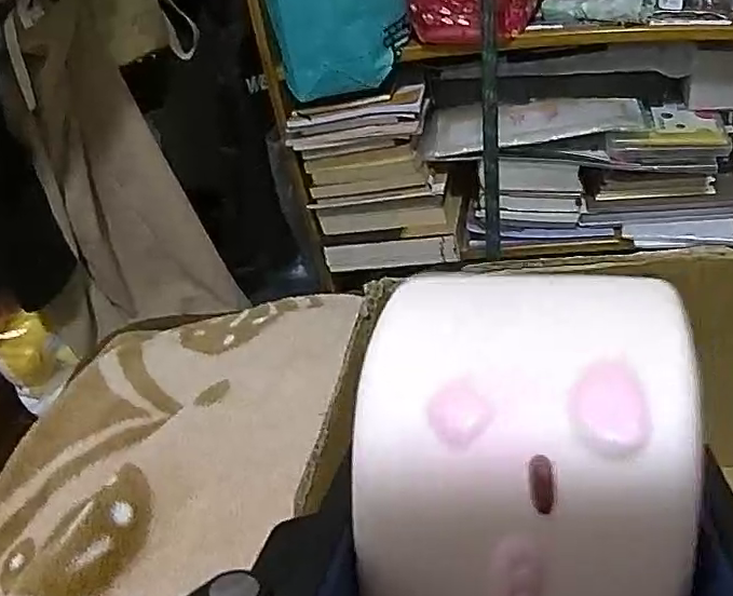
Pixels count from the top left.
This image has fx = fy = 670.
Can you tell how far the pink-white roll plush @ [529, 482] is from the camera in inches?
3.3 inches, roughly.
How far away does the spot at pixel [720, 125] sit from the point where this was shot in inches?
It's about 32.9 inches away.
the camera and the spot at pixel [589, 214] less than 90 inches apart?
Yes.
